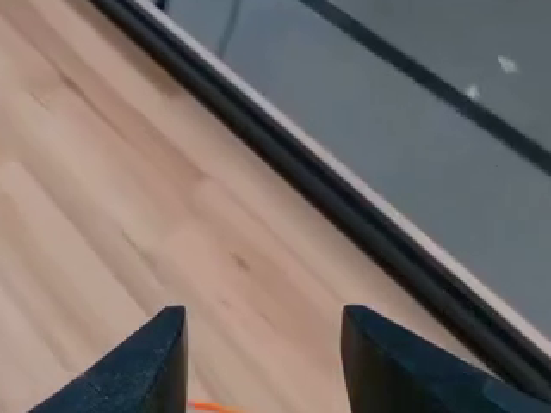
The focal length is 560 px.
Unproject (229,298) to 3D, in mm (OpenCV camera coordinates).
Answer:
(-29, 57, 338)

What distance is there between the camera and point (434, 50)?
1569 mm

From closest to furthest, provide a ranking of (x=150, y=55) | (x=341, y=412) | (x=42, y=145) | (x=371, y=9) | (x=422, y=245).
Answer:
(x=341, y=412), (x=422, y=245), (x=42, y=145), (x=150, y=55), (x=371, y=9)

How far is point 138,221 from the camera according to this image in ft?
1.196

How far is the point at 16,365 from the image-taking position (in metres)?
0.302

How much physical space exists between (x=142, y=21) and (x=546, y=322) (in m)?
1.003

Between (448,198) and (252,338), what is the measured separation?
104.5cm

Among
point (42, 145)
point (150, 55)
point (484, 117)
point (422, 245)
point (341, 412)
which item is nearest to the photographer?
point (341, 412)

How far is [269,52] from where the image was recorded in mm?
1527

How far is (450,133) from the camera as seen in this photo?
1405 mm

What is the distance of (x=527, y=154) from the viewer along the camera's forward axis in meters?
1.384

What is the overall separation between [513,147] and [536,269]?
13.14 inches

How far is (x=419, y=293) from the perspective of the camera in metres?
0.352

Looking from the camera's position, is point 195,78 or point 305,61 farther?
point 305,61

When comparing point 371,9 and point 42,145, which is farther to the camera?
point 371,9

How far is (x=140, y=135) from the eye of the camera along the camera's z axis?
408mm

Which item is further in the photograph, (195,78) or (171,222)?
(195,78)

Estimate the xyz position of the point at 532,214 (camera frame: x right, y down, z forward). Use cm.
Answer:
(56.0, 1.9, 128.6)

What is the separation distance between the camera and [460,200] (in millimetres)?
1289

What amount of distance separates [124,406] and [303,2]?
172.4cm

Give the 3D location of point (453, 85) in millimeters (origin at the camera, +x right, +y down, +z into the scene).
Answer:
(451, -309, 1498)

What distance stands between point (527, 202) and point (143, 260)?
115.2cm

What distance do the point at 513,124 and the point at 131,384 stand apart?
4.932 feet
